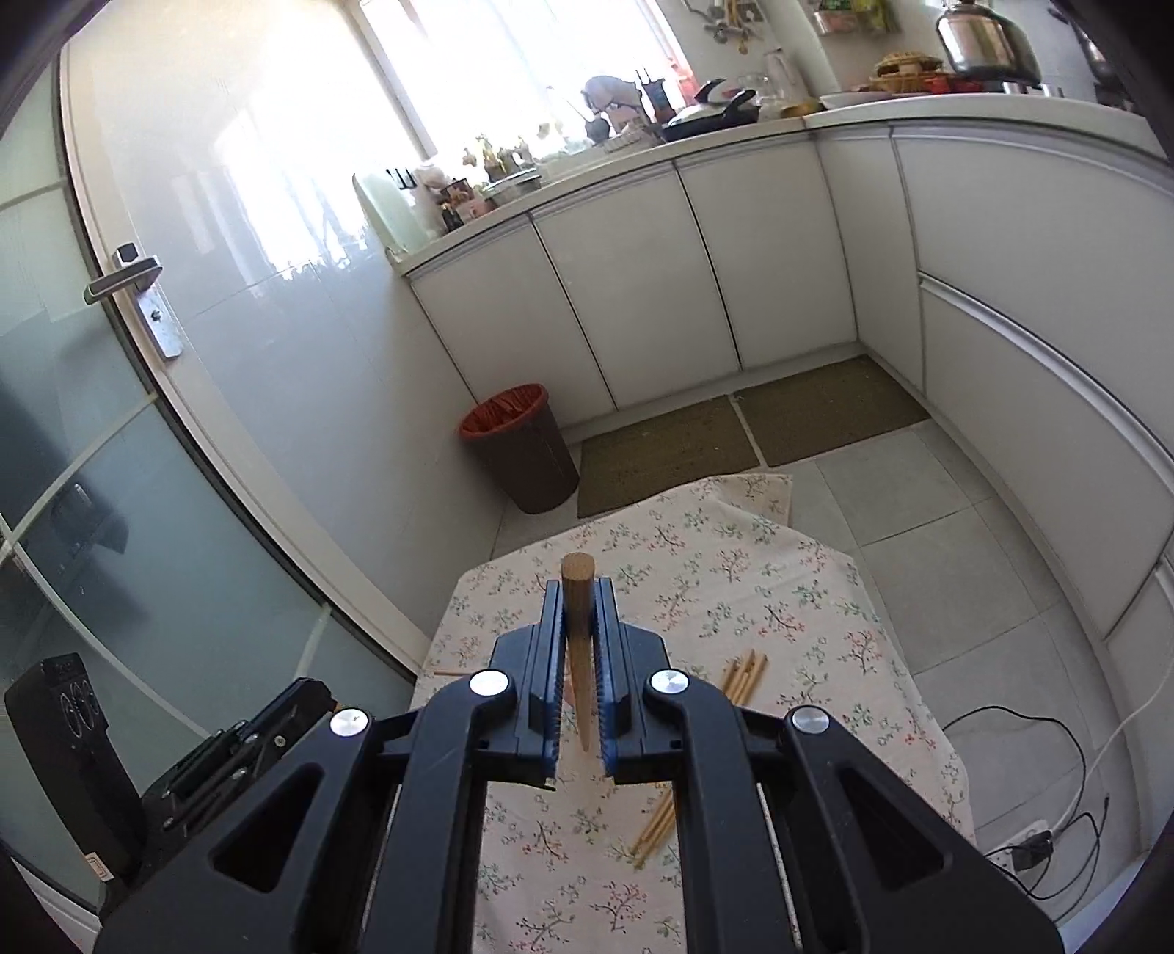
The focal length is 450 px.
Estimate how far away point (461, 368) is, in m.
1.302
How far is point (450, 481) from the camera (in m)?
1.129
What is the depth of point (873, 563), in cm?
71.9
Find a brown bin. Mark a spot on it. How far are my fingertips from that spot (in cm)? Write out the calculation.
Where the fingertips would meet: at (583, 609), depth ~ 12.9 cm
Brown bin: at (511, 428), depth ~ 109.4 cm
Ahead = object depth - fingertip depth = 109.4 - 12.9 = 96.5 cm
Right of the fingertips ~ -16.8 cm
Down from the fingertips ~ -17.4 cm
Straight-line distance = sqrt(ahead**2 + right**2 + down**2) = sqrt(96.5**2 + (-16.8)**2 + (-17.4)**2) = 99.5 cm
